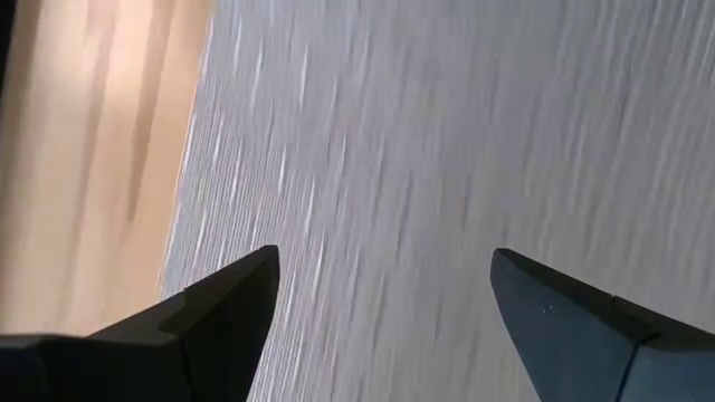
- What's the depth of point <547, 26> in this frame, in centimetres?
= 16.5
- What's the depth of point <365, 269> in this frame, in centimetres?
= 19.0
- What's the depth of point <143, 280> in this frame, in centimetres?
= 23.6
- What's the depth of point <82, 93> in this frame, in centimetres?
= 24.9
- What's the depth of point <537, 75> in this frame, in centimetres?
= 16.6
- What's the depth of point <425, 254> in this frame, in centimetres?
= 18.2
